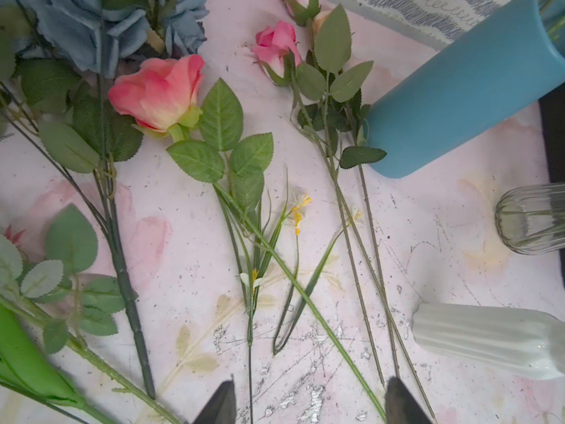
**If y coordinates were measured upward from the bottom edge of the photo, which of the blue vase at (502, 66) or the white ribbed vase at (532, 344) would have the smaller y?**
the white ribbed vase

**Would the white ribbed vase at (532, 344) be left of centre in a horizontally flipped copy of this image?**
yes

